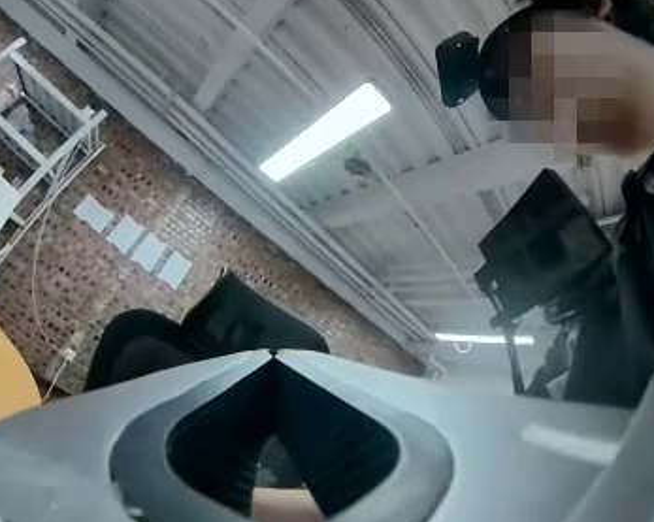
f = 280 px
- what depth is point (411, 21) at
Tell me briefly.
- The camera is separated from point (411, 21) by 129cm.
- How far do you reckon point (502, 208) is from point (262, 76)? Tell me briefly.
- Measured point to point, point (502, 208) and point (262, 76) are 223cm apart.
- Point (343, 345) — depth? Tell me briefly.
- The range from the camera to point (343, 345) is 361cm.
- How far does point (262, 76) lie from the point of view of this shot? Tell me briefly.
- Judging by eye, point (262, 76) is 189cm from the camera.
